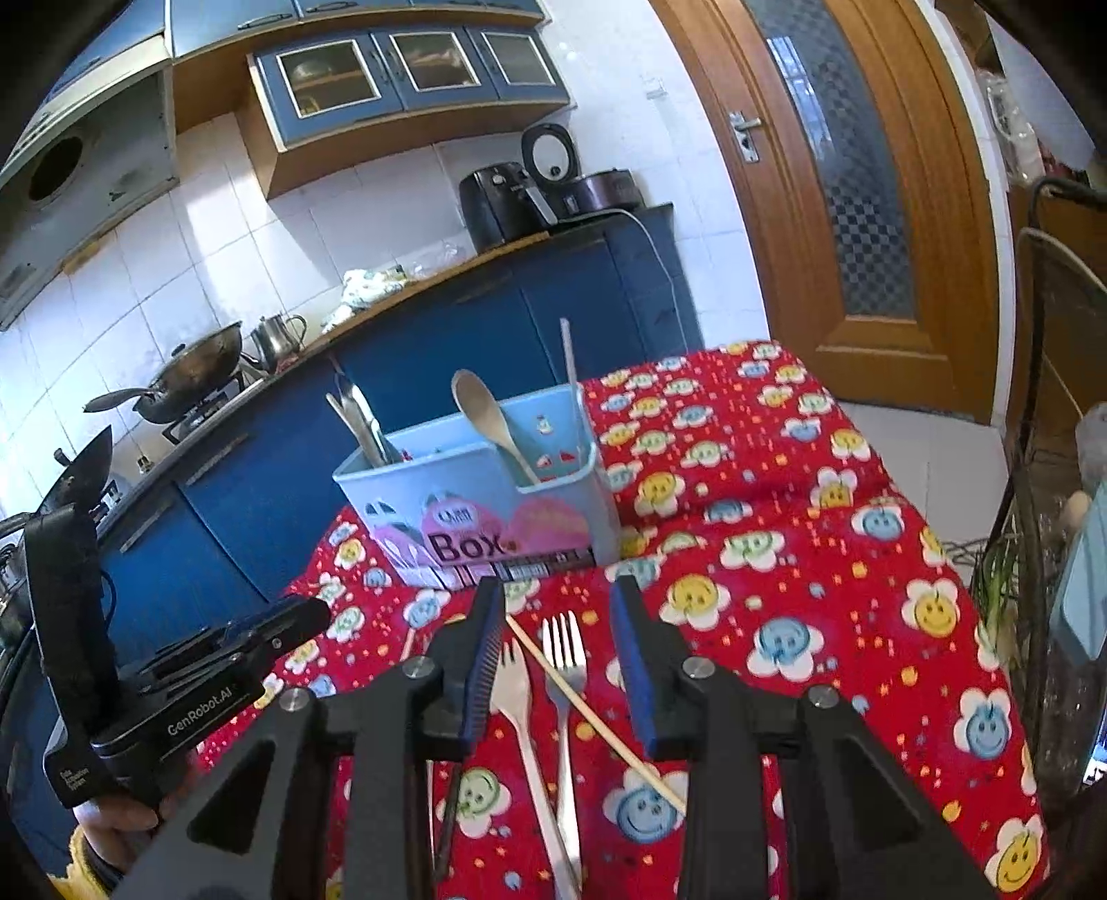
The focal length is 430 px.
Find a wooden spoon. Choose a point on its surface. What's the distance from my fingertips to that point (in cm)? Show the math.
Where the fingertips would meet: at (558, 597), depth ≈ 12.9 cm
Wooden spoon: at (474, 398), depth ≈ 28.4 cm
Ahead = object depth - fingertip depth = 28.4 - 12.9 = 15.5 cm
Right of the fingertips ≈ -5.6 cm
Down from the fingertips ≈ -9.3 cm
Distance = √(ahead² + right² + down²) = √(15.5² + (-5.6)² + (-9.3)²) = 18.9 cm
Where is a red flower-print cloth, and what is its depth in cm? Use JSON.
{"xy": [770, 536], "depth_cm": 23.6}
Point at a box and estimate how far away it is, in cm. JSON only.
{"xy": [455, 514], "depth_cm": 27.3}
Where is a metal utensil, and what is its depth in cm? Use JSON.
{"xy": [513, 682], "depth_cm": 21.8}
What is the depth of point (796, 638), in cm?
17.7
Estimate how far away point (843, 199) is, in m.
0.828
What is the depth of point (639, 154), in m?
1.173
